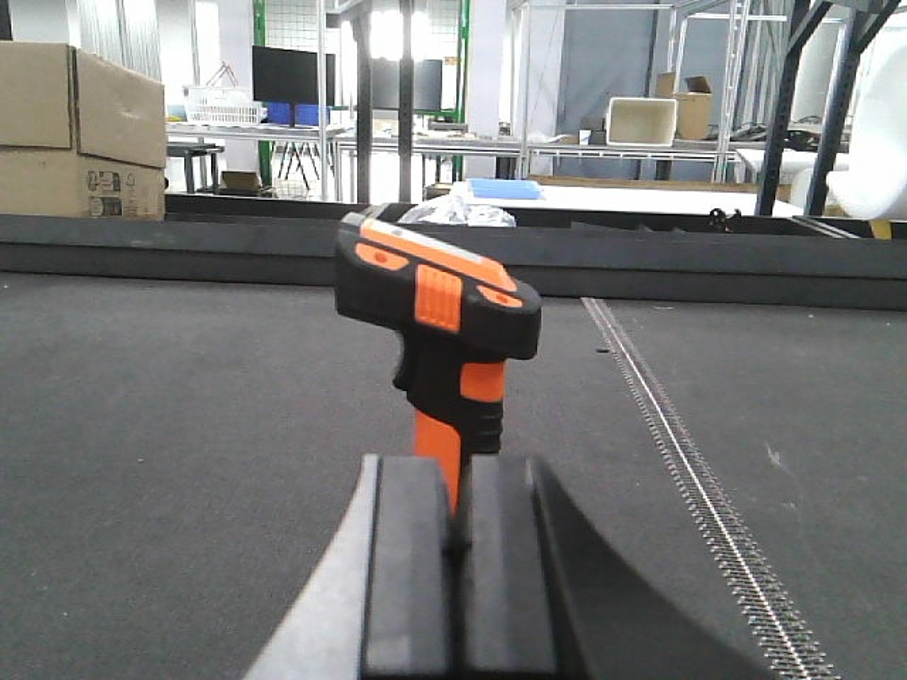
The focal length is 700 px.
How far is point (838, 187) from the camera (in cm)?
157.2
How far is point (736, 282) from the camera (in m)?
0.901
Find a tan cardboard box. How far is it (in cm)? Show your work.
Location: (82, 138)
Edge pixels: (82, 53), (82, 216)
Span in the image = 216 - 53 = 163 px
True span ≈ 21.1 cm
Distance = focal length * true span / span in the image = 700 * 21.1 / 163 = 90.6 cm
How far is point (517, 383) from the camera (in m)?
0.625
